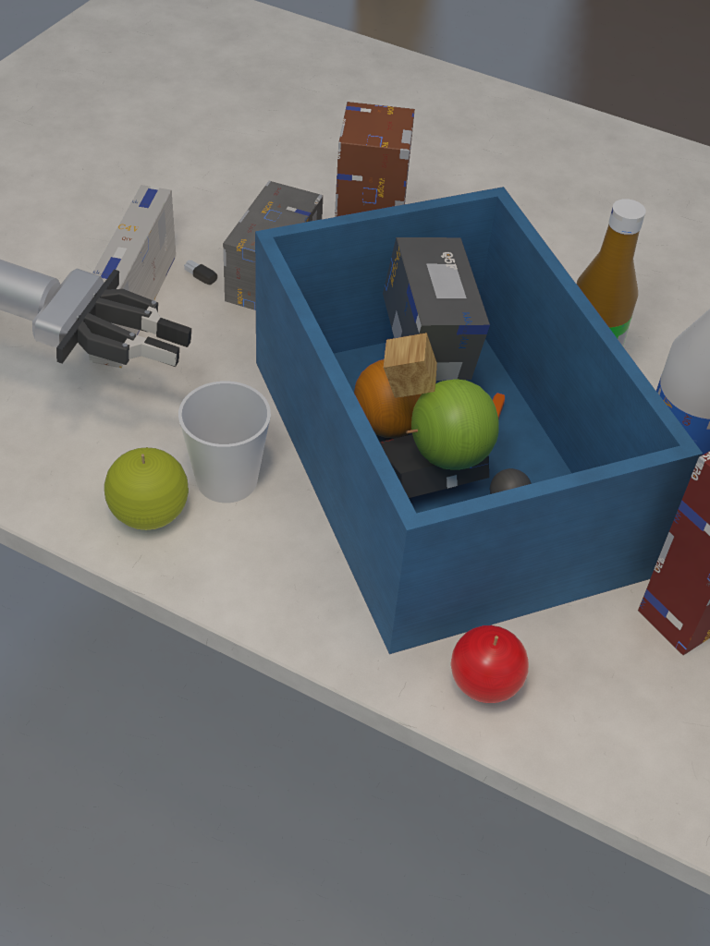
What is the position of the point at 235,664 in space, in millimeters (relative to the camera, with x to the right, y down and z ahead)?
(-172, 276, 1743)

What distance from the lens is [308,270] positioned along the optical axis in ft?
3.881

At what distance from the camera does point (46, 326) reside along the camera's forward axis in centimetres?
107.2

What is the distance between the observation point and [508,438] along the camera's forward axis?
3.978 feet

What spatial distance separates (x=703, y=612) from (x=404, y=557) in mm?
266

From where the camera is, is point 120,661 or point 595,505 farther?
point 120,661

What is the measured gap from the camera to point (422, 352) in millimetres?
1053

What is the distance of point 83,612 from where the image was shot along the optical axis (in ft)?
5.864

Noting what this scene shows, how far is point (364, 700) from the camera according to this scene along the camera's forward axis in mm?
1007

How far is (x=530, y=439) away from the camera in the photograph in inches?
47.77

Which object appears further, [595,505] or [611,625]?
[611,625]

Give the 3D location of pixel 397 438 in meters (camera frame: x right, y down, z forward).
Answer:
(0.042, -0.033, 1.169)

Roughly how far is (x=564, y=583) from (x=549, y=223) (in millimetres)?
568

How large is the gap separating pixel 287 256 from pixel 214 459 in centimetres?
22.0

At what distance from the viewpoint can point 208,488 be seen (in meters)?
1.125

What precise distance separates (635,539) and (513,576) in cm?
11.7
